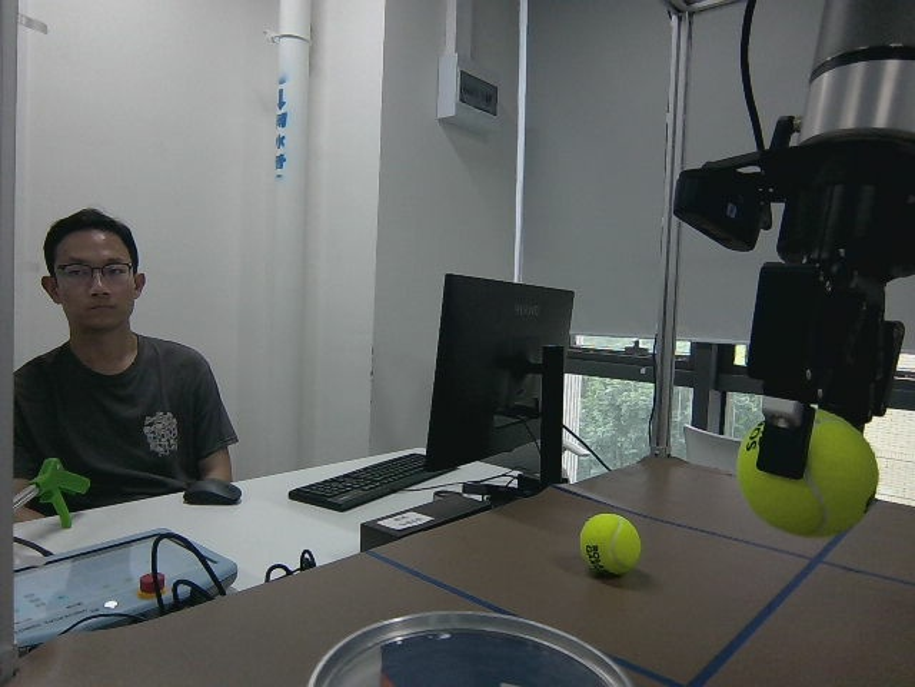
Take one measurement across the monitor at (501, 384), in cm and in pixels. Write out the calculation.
True size ≈ 31.4 cm
Edges: (494, 454), (513, 282)
Apparent size = √((513 − 494)² + (454 − 282)²) = 173 px
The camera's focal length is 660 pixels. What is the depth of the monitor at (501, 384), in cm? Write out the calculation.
Distance = focal length × true size / apparent size = 660 × 31.4 / 173 = 119.8 cm
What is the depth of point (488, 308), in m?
1.13
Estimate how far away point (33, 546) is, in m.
0.99
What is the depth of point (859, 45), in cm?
34.1
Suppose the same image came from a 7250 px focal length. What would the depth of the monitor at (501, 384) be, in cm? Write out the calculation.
Distance = focal length × true size / apparent size = 7250 × 31.4 / 173 = 1315.9 cm
